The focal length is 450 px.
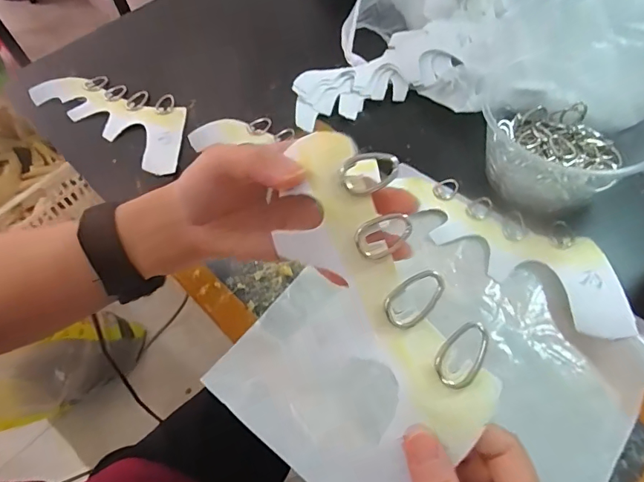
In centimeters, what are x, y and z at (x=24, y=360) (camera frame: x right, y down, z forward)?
(-58.3, 23.4, 88.5)

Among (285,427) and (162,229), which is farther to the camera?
(285,427)

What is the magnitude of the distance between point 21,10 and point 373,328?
2635mm

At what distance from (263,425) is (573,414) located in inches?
8.60

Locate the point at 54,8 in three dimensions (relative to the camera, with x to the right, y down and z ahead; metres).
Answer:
(-1.257, -1.093, 2.112)

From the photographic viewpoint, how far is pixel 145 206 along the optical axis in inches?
11.32

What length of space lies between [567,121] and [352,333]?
0.30 metres

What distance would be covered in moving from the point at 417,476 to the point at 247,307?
0.20 metres

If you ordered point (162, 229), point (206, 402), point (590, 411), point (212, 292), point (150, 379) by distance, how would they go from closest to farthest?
point (162, 229) < point (590, 411) < point (212, 292) < point (206, 402) < point (150, 379)

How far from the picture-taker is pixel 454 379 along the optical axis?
0.714ft

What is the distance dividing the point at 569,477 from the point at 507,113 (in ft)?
1.05

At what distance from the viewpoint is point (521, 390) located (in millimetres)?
328

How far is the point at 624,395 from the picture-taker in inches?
12.37

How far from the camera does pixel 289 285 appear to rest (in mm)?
377

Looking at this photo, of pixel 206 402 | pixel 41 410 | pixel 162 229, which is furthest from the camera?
pixel 41 410

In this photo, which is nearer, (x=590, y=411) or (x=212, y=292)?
(x=590, y=411)

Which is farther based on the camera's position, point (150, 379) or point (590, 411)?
point (150, 379)

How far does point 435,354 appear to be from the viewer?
22.1 cm

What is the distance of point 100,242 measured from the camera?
287 millimetres

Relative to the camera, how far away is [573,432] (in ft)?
1.02

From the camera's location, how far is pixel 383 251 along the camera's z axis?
0.730 feet

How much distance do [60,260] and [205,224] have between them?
124mm

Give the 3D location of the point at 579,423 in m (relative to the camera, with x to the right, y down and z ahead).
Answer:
(0.180, 0.127, 0.312)
